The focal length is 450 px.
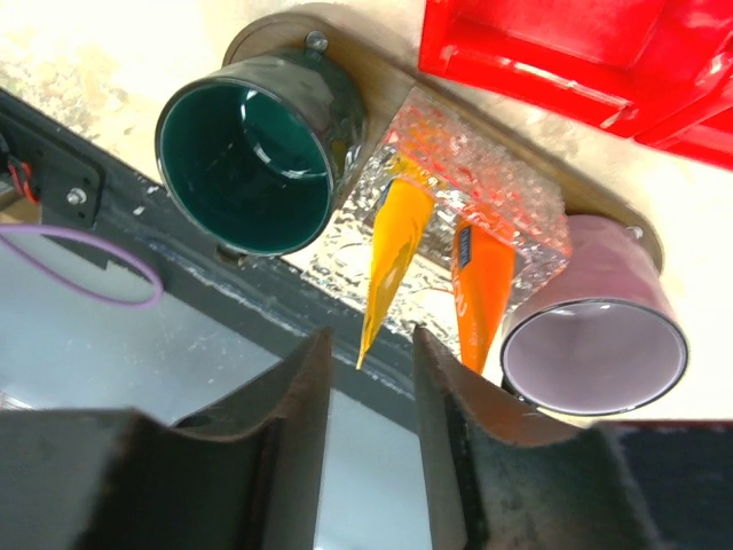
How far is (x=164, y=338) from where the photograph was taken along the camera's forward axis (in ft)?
1.570

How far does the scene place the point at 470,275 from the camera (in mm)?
194

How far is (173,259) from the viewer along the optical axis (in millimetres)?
404

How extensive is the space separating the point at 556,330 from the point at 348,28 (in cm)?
23.2

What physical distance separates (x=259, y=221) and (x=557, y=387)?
198 millimetres

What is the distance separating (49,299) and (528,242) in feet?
1.663

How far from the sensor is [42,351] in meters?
0.551

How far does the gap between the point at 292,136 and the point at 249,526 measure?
249 mm

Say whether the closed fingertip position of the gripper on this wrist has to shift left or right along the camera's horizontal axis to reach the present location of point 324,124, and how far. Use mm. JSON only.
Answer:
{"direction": "left", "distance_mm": 21}

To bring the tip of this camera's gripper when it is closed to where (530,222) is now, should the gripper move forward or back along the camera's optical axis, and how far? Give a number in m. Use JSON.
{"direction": "forward", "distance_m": 0.058}

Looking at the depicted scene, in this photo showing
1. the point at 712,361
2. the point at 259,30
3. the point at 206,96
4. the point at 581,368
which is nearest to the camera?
the point at 206,96

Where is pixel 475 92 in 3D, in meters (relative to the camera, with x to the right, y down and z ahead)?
(0.060, -0.114, 0.269)

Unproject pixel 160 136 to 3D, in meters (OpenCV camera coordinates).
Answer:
(-0.099, -0.067, 0.205)

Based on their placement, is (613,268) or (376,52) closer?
(613,268)

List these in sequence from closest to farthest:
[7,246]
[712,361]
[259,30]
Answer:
1. [259,30]
2. [712,361]
3. [7,246]

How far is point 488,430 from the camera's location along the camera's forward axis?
0.213ft

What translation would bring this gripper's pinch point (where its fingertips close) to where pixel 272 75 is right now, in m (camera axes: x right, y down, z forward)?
(-0.043, -0.107, 0.044)

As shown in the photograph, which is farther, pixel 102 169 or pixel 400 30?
pixel 102 169

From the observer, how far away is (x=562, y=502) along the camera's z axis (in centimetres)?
4.0

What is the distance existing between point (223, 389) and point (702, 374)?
468mm

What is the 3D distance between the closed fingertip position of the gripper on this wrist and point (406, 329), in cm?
11.1

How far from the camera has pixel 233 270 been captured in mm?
400

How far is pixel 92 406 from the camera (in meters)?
0.610

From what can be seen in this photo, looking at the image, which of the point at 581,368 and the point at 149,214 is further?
the point at 149,214

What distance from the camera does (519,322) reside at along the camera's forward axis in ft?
0.737

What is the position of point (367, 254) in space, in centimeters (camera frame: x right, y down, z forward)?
(-0.4, -1.4, 22.9)

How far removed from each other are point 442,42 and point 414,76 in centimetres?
5.8
